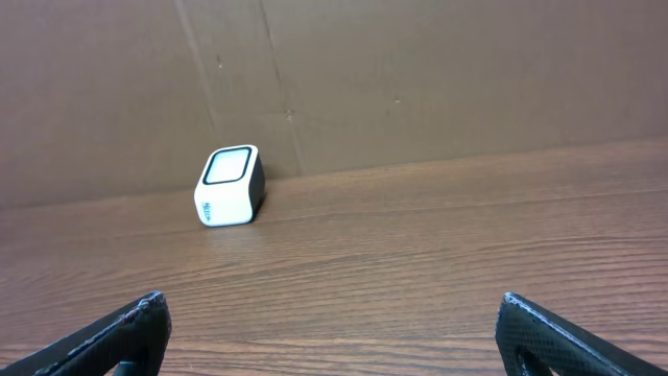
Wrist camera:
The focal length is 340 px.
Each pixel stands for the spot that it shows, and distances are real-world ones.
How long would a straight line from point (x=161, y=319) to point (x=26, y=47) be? 81.4 centimetres
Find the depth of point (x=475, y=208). 45.4 centimetres
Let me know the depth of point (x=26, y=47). 63.4 centimetres
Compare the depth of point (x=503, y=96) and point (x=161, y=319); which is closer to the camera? Point (x=161, y=319)
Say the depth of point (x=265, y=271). 41.5 centimetres
